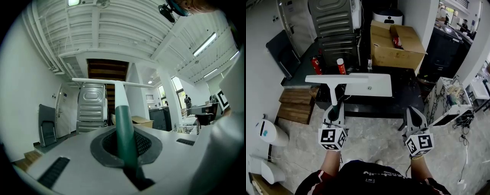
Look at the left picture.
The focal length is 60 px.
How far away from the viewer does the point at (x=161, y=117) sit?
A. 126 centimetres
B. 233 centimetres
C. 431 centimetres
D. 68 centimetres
A.
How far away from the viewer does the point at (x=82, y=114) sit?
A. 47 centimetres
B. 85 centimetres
B.
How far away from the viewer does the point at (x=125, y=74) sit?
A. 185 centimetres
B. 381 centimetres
A.
